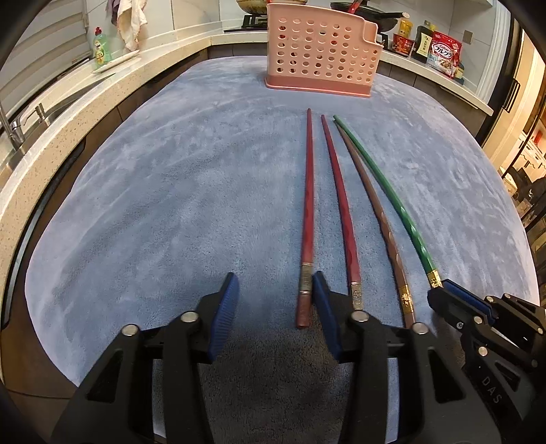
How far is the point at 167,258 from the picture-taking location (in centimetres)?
12.8

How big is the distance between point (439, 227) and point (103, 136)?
47.8 centimetres

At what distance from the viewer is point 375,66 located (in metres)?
0.25

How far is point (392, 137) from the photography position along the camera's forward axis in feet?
0.74

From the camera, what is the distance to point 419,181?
0.18 meters

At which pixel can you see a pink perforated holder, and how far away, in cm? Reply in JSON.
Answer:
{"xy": [320, 58], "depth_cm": 24.0}

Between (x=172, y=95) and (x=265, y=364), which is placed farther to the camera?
(x=172, y=95)

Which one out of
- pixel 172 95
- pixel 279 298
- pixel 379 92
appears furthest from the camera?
pixel 379 92

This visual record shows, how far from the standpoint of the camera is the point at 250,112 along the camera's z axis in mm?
230

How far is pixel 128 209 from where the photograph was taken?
0.15 meters

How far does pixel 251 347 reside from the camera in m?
0.10

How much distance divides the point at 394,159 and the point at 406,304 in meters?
0.16

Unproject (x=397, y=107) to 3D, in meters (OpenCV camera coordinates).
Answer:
(0.224, -0.206, 0.291)

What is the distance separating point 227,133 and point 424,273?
0.23 meters

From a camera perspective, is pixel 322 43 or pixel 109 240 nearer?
pixel 109 240

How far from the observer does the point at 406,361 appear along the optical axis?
55 mm

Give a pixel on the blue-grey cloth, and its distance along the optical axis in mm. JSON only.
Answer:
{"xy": [171, 205], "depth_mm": 151}

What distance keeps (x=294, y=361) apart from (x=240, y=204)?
11.3cm

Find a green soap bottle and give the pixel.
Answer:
(99,46)

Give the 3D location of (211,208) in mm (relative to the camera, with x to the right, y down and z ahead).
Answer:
(-46, -10, 151)
